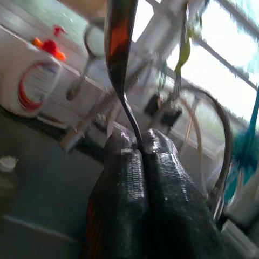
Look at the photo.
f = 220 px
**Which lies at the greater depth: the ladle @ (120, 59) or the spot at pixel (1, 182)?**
spot at pixel (1, 182)

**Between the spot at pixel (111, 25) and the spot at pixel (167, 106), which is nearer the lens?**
spot at pixel (111, 25)

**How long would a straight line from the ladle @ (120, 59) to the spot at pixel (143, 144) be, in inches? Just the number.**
1.3

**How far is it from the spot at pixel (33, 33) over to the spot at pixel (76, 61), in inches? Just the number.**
4.6

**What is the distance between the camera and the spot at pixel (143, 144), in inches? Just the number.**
3.3

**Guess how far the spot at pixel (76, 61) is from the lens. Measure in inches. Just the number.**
19.9

